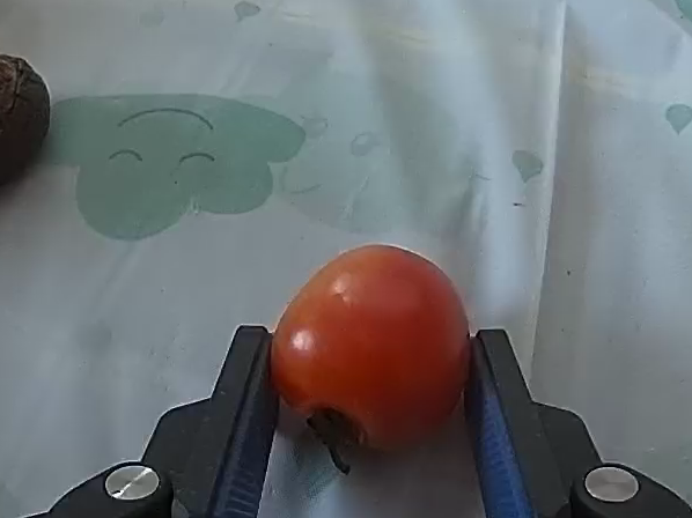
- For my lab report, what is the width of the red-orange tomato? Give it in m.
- Approximately 0.03 meters.
